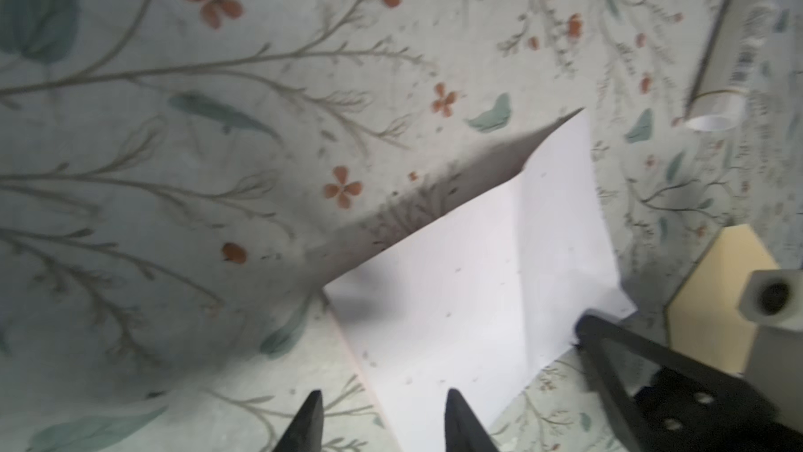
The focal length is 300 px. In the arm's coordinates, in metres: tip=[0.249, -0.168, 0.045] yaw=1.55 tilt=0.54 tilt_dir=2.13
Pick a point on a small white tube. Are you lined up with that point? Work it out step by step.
Small white tube: pixel (717, 107)
Spot straight below the gripper: (342, 354)
Error right in the image ≈ 0.259 m
Error up in the image ≈ 0.111 m
Image right, in the arm's axes = (cos(yaw), sin(yaw)) = (cos(1.55), sin(1.55)) = (0.021, 1.000)
Image up, in the arm's axes = (-sin(yaw), cos(yaw)) = (-1.000, 0.021)
Move = error right · image right + error up · image up = 0.259 · (0.021, 1.000) + 0.111 · (-1.000, 0.021) = (-0.106, 0.261) m
Target = tip + move = (0.249, -0.168) + (-0.106, 0.261) = (0.143, 0.093) m
Length of the move = √((-0.106)² + 0.261²) = 0.282 m
Lined up (within 0.02 m)? 0.282 ≥ 0.02, so no
